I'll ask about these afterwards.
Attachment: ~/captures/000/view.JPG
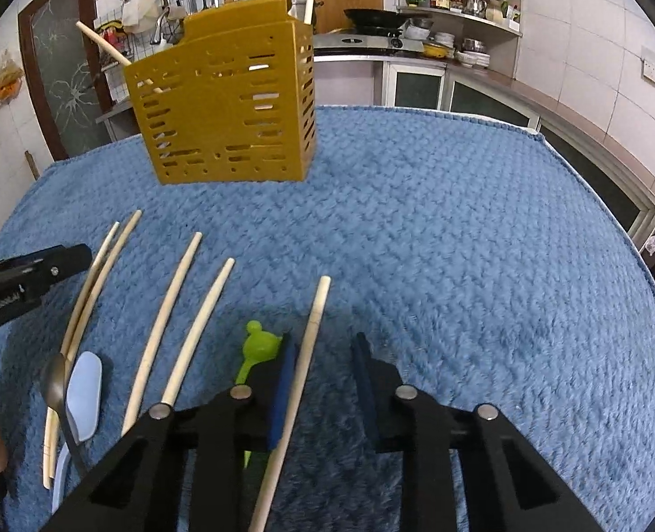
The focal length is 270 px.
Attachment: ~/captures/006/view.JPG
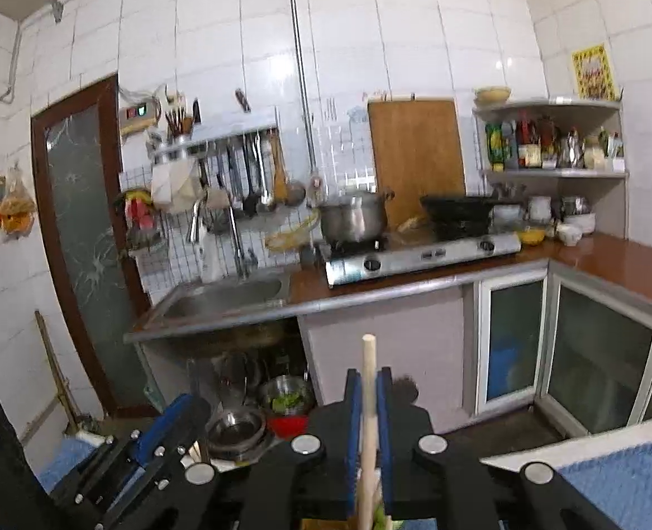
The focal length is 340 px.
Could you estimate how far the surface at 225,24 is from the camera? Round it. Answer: 130 cm
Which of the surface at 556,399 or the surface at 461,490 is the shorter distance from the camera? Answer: the surface at 461,490
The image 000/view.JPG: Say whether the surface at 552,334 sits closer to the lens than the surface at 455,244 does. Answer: yes
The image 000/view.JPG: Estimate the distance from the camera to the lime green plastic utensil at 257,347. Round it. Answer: 11 cm
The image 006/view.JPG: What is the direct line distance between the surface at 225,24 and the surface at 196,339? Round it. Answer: 140 cm
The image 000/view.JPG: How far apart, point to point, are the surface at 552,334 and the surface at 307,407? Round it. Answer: 15 cm
